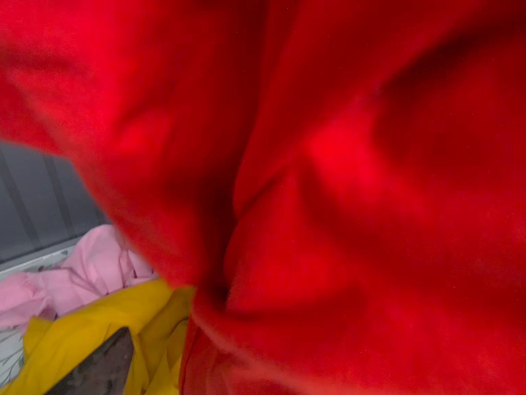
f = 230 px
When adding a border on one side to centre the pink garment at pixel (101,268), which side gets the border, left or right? Left.
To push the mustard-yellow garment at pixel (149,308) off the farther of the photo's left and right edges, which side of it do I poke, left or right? Left.
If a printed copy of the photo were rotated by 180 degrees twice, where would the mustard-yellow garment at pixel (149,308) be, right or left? Left.
